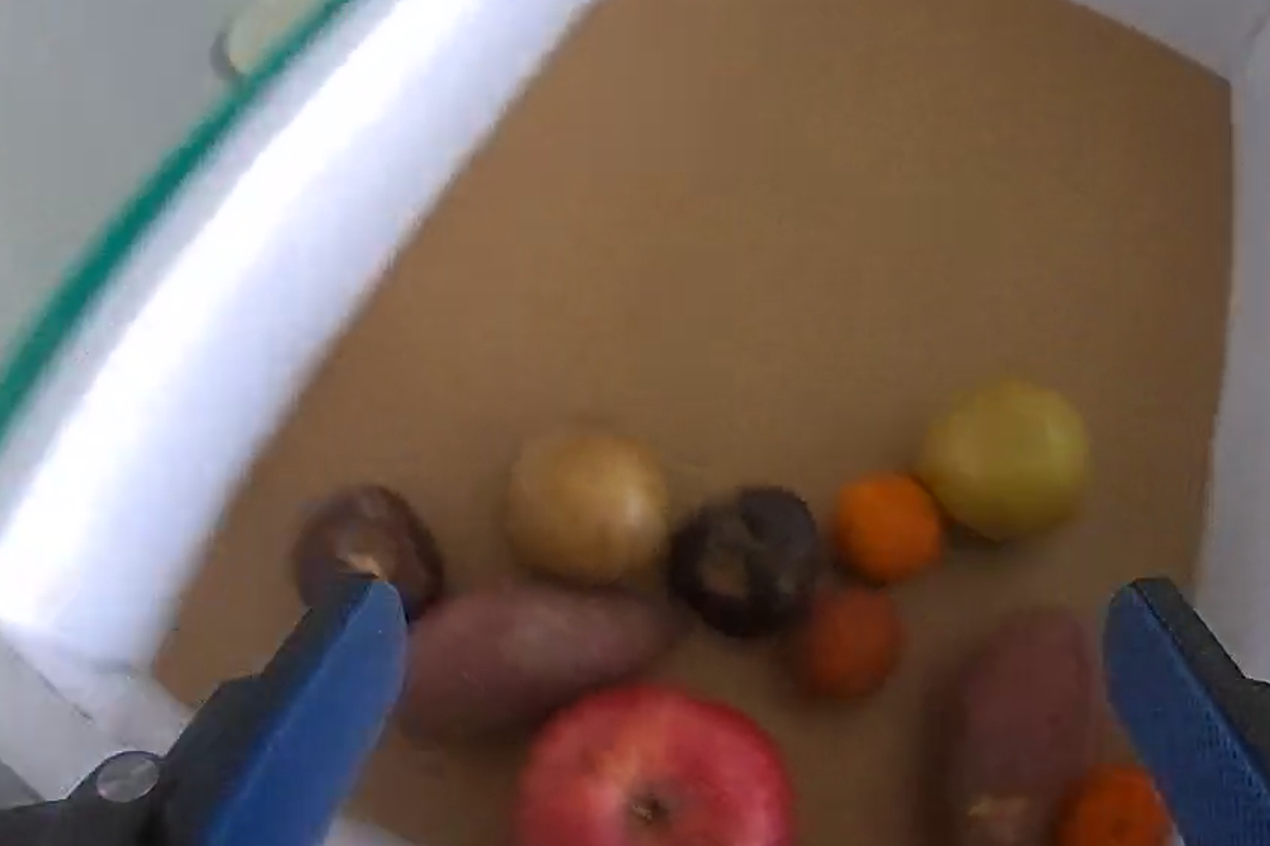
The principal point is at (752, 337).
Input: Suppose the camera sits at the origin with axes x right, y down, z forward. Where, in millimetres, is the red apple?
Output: -19, 100, 168
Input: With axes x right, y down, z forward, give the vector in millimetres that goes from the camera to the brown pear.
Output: -39, 44, 221
